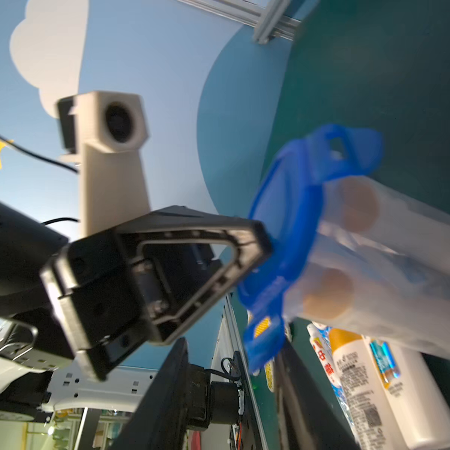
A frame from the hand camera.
The left/right displacement of the white bottle at x=373, y=419 relative to the tool tip is 0.107 metres to the right.
Pointing the TCP at the white bottle at x=373, y=419 means moving it in the image down.
The fingertips would draw level with the white bottle at x=373, y=419 after a forward move of 0.040 metres.
